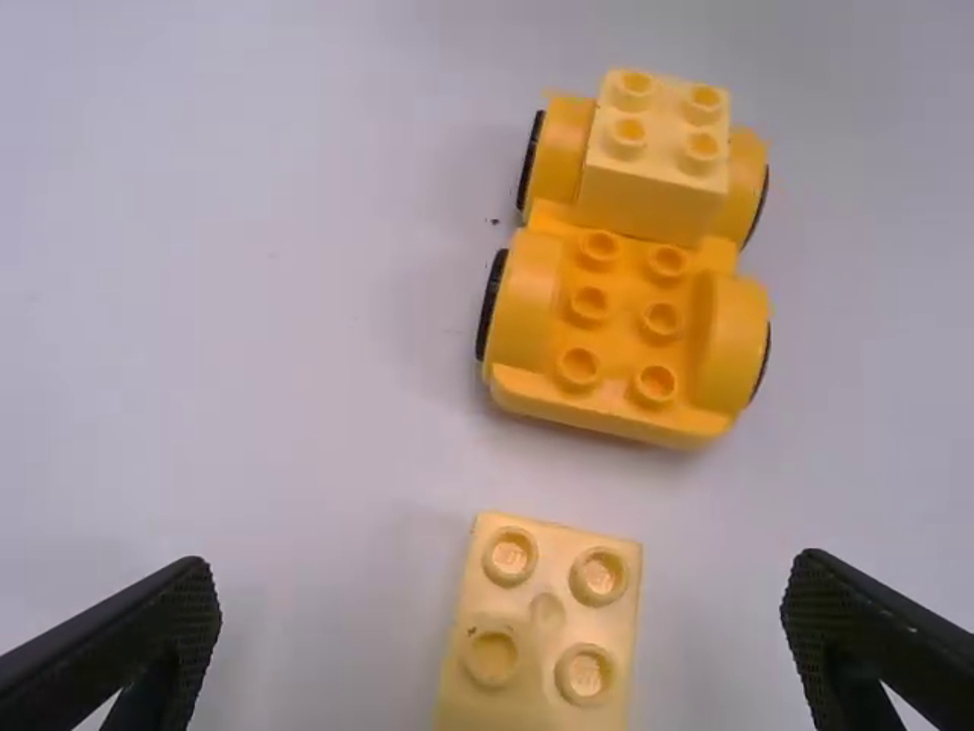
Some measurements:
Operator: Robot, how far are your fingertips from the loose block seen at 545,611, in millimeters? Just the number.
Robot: 14
